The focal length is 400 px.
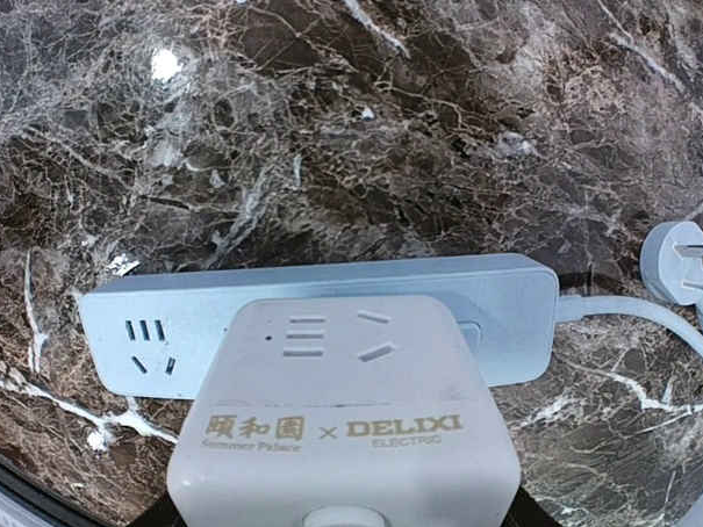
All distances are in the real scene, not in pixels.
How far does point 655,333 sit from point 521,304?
0.104 m

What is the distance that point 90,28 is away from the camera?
121 mm

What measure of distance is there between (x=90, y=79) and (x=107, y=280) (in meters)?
0.086

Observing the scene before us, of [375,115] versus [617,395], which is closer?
[375,115]

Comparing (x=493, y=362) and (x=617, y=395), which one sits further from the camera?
(x=617, y=395)

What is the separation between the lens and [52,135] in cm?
13.3

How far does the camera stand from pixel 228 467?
0.166 feet

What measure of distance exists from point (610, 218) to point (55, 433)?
31.1cm

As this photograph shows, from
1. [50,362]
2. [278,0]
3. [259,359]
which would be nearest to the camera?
[259,359]

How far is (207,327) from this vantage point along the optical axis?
0.126m

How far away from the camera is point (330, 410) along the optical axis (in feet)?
0.195

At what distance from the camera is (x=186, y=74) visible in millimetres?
128

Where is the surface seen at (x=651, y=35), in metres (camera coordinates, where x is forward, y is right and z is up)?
(0.120, 0.131, 0.099)

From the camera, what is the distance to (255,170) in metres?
0.139

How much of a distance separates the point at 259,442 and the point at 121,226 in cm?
12.8

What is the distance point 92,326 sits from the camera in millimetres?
126

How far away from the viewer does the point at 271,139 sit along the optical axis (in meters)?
0.136

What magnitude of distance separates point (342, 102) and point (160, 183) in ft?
0.247

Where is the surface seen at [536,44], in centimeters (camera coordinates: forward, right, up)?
(12.5, 7.0, 8.3)

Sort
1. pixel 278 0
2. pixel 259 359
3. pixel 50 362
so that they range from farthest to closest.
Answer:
pixel 50 362 > pixel 278 0 > pixel 259 359

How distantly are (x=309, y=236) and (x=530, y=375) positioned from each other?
96 millimetres

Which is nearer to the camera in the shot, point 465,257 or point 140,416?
point 465,257

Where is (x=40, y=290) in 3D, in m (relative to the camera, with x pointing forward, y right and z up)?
(0.152, -0.151, -0.014)
